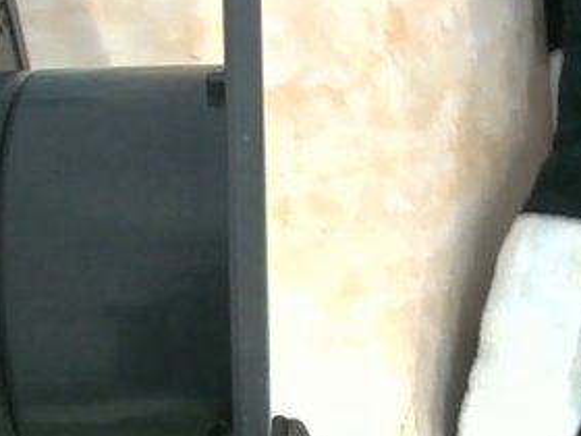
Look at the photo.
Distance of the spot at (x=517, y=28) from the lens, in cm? 48.3
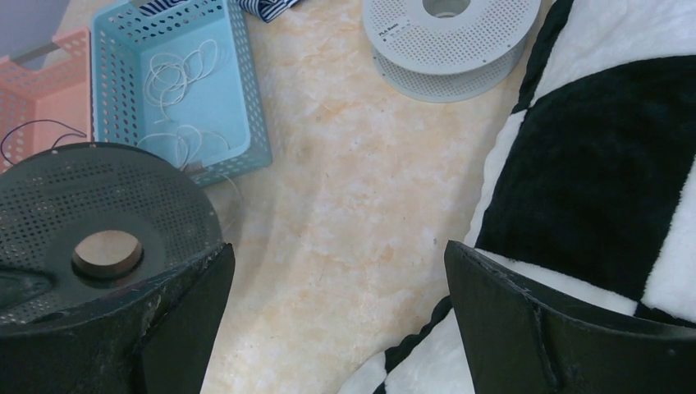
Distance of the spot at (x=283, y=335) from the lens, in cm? 42.5
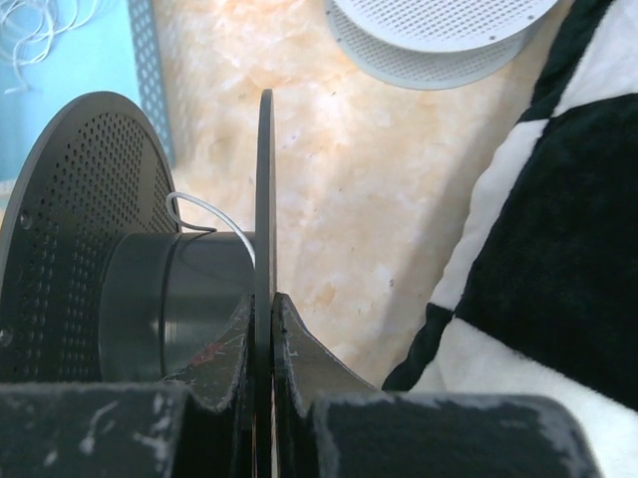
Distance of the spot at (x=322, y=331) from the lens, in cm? 38.1
